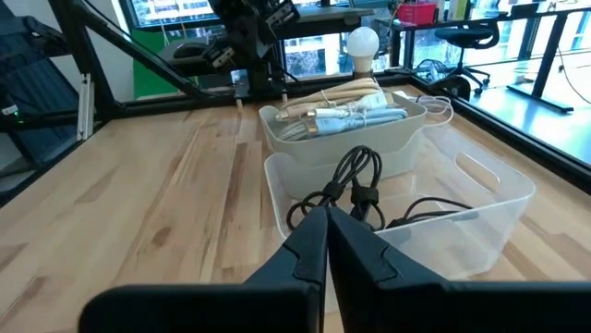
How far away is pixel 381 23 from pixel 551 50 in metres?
1.563

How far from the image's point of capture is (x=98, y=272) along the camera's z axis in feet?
0.962

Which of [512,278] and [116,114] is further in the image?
[116,114]

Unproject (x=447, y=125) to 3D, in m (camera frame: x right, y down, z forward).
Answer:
(0.250, -0.072, 0.512)

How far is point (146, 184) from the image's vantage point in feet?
1.417

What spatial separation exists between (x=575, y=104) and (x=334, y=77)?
9.779 ft

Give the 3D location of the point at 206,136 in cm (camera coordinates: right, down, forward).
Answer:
(-18.1, -5.9, 57.0)

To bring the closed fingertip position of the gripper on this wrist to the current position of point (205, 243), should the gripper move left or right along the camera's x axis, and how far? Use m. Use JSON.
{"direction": "left", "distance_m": 0.112}

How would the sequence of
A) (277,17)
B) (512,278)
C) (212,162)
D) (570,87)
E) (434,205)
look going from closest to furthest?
(512,278)
(434,205)
(212,162)
(277,17)
(570,87)

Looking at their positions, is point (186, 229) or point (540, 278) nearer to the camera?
point (540, 278)

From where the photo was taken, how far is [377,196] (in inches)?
11.97

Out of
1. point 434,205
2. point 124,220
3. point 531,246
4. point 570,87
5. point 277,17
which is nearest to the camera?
point 531,246

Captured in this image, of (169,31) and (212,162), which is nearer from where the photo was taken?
(212,162)

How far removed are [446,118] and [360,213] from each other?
0.337 m

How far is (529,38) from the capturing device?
131.98 inches

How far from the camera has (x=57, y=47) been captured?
0.848 metres

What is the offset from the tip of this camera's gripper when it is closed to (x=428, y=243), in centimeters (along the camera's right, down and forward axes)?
(8.0, 3.6, 10.4)

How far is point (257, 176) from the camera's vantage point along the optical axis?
0.426 m

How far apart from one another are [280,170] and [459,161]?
0.259m

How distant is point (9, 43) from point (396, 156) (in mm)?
997

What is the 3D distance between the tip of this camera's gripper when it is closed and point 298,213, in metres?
0.236

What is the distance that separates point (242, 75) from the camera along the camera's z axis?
793 mm

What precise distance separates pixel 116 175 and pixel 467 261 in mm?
483

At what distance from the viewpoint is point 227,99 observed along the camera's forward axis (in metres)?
0.716

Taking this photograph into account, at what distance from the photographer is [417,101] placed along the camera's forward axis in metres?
0.581

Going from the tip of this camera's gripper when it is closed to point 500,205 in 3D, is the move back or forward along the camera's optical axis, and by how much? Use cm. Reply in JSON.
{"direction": "forward", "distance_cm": 9.9}

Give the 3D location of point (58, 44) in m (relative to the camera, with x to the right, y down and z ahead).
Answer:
(-0.693, -0.349, 0.846)
